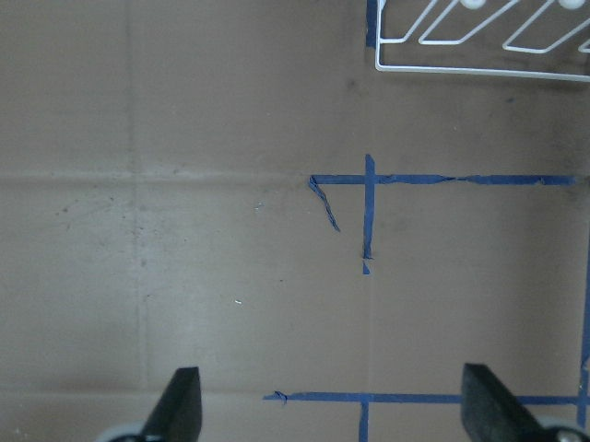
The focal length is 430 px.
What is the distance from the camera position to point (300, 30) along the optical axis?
0.440 metres

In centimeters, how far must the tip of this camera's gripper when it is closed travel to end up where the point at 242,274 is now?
31.5

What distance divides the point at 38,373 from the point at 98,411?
8.1 centimetres

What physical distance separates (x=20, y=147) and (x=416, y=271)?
1.470 ft

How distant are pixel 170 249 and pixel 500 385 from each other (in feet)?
1.290

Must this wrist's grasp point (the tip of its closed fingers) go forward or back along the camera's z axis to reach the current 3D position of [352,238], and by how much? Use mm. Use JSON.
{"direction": "forward", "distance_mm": 300}

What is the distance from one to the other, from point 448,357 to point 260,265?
230 millimetres

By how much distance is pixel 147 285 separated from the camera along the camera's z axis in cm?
47.0

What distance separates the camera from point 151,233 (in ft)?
1.523

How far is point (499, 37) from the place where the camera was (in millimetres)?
435

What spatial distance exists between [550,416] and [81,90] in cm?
62.4

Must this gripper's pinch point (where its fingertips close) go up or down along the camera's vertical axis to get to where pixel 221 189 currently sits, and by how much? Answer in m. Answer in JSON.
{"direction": "up", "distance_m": 0.091}

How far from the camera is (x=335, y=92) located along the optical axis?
0.445m

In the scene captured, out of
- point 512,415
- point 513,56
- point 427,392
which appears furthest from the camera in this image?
point 427,392

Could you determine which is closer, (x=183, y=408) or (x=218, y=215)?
(x=183, y=408)

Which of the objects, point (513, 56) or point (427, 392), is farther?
point (427, 392)

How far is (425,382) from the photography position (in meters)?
0.472

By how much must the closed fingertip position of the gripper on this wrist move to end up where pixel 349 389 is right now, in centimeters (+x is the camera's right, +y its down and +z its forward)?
(4.5, 13.1, 31.5)

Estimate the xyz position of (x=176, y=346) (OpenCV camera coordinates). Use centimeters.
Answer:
(-13.8, 14.3, 47.6)

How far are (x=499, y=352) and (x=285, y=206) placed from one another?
0.929 feet

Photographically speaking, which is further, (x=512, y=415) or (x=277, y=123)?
(x=277, y=123)

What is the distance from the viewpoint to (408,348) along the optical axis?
0.468 m

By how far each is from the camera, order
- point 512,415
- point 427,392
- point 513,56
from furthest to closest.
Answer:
point 427,392, point 513,56, point 512,415

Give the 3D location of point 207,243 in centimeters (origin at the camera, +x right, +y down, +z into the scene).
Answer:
(-10.0, 2.7, 46.4)

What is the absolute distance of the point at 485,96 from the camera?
441 mm

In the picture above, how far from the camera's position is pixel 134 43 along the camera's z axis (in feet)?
1.461

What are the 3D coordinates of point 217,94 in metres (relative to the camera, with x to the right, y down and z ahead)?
(-0.087, -0.131, 0.448)
